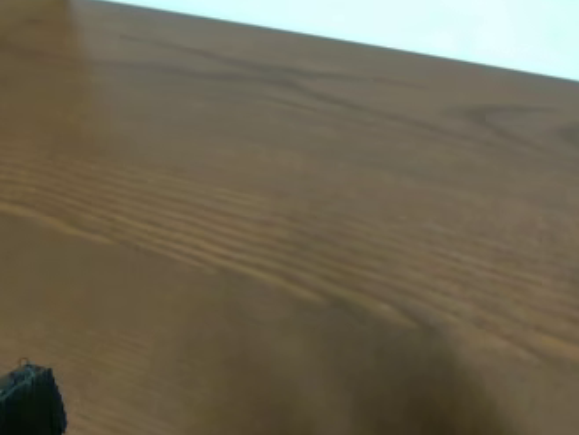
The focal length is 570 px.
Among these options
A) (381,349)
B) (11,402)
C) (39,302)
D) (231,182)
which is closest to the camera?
(11,402)

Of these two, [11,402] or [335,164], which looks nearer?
[11,402]

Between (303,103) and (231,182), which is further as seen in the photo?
(303,103)

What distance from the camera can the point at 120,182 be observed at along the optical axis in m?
0.462

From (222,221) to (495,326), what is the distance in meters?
0.204

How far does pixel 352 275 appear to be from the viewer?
0.389m

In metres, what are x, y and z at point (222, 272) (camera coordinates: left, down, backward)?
(0.045, 0.037, -0.393)

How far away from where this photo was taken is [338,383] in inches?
13.06

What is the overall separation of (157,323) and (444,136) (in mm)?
292

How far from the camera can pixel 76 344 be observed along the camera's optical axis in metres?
0.355

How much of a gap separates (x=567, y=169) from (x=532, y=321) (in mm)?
170

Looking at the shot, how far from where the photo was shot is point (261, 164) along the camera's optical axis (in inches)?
18.67

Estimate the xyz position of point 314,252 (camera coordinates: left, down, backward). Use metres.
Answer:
(-0.018, 0.024, -0.404)

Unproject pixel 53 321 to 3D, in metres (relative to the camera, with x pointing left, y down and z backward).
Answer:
(0.146, 0.064, -0.367)

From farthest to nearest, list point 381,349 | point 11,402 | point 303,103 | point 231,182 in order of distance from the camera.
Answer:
point 303,103 → point 231,182 → point 381,349 → point 11,402

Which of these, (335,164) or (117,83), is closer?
(335,164)

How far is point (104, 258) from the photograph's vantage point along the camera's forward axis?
0.403 m

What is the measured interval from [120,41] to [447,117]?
36.4 centimetres

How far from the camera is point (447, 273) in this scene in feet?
1.274

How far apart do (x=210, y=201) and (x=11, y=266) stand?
143 millimetres

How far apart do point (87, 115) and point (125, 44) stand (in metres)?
0.135

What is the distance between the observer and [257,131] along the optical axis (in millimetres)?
509

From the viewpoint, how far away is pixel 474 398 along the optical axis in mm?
322
